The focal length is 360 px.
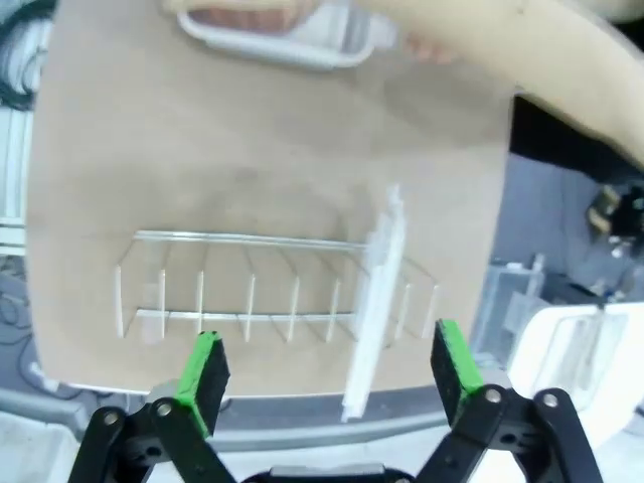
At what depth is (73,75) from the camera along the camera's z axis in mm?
287

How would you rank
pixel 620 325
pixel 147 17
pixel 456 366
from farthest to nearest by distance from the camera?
pixel 620 325 > pixel 147 17 > pixel 456 366

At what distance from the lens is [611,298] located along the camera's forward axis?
7.003 ft

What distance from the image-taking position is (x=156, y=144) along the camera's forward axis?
33.5cm

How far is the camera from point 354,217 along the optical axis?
417 mm

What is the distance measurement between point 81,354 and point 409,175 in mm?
451

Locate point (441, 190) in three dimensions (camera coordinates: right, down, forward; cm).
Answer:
(15.1, -7.4, 44.2)

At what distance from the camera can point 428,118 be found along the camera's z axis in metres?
0.41

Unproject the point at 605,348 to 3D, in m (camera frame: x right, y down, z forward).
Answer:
(0.734, 0.257, 0.720)

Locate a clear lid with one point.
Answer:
(377, 292)

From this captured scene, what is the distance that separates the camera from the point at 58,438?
109.4cm

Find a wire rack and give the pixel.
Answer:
(272,292)

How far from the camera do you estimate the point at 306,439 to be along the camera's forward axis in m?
1.56

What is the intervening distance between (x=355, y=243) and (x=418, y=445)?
1.63m

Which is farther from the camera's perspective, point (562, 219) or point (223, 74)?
point (562, 219)

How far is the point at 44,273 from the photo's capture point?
12.84 inches

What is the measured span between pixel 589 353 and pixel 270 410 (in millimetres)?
1282

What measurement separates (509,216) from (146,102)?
172.2cm

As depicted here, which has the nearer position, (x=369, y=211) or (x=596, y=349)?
(x=369, y=211)
